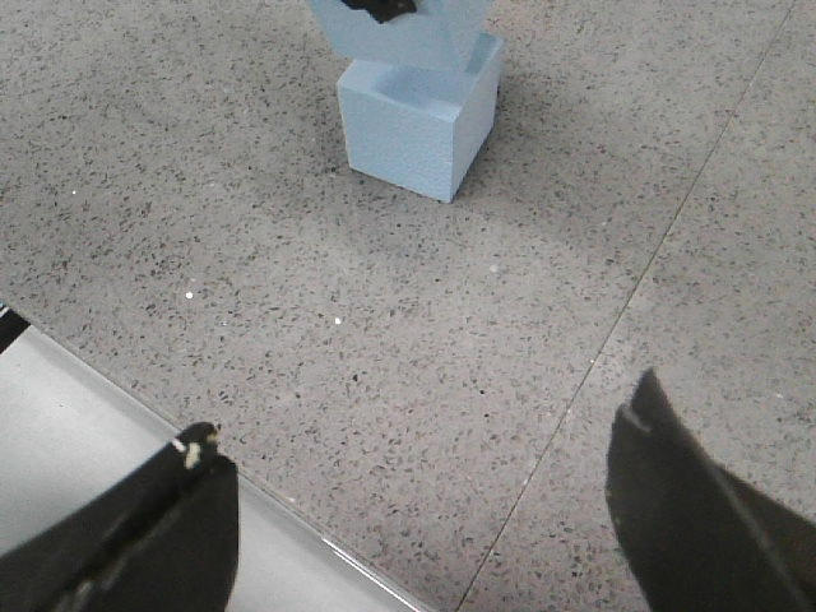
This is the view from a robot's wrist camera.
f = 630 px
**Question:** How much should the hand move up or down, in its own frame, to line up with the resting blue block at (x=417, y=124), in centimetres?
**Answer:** In the gripper's frame, the resting blue block at (x=417, y=124) sits relative to its pointing line, up or down, at 4.2 centimetres up.

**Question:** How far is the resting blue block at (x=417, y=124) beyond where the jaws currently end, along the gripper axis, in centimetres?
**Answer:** Counting only the direction the gripper points, the resting blue block at (x=417, y=124) is ahead of the jaw tips by 19.6 centimetres.

